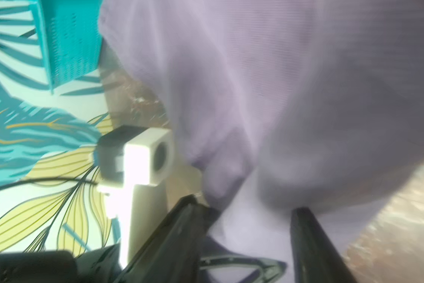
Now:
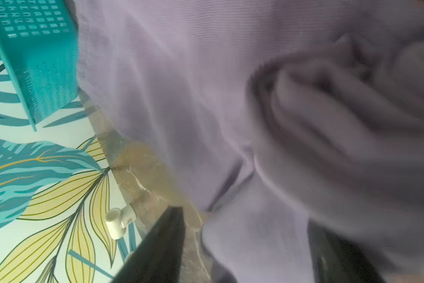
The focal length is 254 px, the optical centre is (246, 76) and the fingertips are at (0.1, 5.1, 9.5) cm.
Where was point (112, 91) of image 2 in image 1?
[127, 33]
